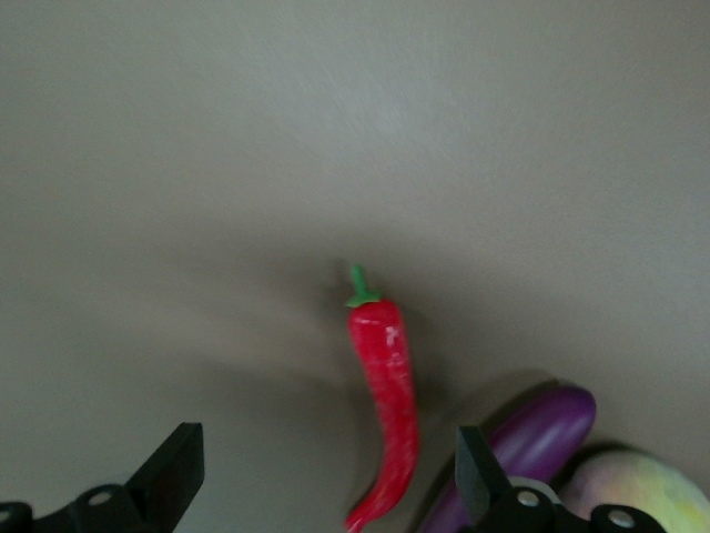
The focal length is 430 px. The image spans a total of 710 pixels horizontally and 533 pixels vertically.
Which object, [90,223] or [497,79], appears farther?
[90,223]

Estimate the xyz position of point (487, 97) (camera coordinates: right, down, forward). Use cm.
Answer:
(6.9, -9.2, 22.7)

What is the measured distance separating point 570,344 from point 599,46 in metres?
0.16

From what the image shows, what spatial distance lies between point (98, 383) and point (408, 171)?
0.23 metres

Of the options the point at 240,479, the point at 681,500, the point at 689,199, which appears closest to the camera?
the point at 681,500

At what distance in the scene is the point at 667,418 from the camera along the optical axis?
26.0 centimetres

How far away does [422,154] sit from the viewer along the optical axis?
0.769 ft

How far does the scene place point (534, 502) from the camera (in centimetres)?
10.2

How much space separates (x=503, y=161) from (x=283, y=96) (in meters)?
0.12

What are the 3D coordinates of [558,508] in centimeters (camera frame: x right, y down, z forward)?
(4.8, 5.7, 10.3)

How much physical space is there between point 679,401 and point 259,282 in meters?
0.26

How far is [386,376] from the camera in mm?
239

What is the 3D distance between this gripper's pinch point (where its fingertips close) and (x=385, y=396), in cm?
8.3

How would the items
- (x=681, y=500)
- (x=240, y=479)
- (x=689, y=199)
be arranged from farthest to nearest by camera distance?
(x=240, y=479) → (x=689, y=199) → (x=681, y=500)

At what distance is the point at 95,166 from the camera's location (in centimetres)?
24.2

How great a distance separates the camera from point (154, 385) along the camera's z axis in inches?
10.56

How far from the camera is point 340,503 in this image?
0.924 feet

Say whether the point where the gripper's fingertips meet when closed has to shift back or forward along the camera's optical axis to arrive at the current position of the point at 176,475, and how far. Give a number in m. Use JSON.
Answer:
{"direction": "back", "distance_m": 0.037}

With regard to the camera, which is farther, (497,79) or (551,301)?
(551,301)

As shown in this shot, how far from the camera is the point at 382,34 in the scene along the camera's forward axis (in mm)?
223

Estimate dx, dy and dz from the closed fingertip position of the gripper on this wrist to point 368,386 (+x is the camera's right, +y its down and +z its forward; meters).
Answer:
(0.017, 0.009, 0.100)

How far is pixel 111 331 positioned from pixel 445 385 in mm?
207

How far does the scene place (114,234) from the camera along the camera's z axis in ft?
0.82

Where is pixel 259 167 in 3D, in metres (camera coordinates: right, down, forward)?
(-0.055, -0.058, 0.239)

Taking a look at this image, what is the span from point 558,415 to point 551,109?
16.5cm

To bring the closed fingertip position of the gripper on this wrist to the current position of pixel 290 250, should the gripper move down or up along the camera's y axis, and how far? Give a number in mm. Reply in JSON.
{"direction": "up", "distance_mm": 74}
